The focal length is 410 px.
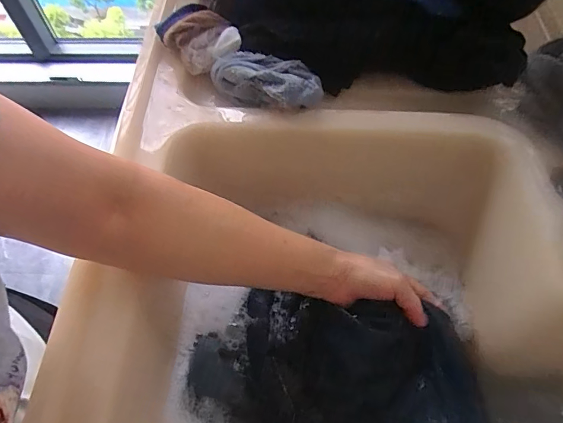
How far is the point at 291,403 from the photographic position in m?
0.394

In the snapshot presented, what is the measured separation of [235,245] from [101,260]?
105 mm

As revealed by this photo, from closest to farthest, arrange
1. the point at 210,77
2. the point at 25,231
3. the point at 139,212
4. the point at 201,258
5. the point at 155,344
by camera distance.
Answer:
the point at 25,231 → the point at 139,212 → the point at 201,258 → the point at 155,344 → the point at 210,77

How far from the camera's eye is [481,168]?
439 millimetres

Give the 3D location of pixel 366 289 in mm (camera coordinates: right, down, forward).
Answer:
(83, 76, 398)

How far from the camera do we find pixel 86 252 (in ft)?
0.959

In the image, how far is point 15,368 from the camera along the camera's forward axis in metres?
0.233

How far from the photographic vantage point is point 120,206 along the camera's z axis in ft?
0.939

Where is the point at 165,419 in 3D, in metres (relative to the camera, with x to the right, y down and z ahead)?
(-0.105, 0.188, 0.369)

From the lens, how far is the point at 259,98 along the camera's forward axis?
0.442 meters

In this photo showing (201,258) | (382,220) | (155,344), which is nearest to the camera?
(201,258)

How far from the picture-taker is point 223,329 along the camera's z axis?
1.392ft

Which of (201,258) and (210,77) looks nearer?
(201,258)

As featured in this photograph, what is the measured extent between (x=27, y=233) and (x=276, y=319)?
0.818ft

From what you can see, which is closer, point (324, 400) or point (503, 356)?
point (324, 400)

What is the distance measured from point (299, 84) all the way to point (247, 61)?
0.065 meters

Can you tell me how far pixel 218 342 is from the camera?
41.9 cm

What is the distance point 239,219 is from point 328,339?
15.9 cm

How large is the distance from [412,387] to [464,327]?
3.74 inches

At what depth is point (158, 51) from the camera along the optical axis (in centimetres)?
48.6

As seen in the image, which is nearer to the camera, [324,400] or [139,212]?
[139,212]

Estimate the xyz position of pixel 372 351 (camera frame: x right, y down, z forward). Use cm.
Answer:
(8.9, 13.7, 39.8)

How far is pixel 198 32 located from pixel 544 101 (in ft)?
1.359
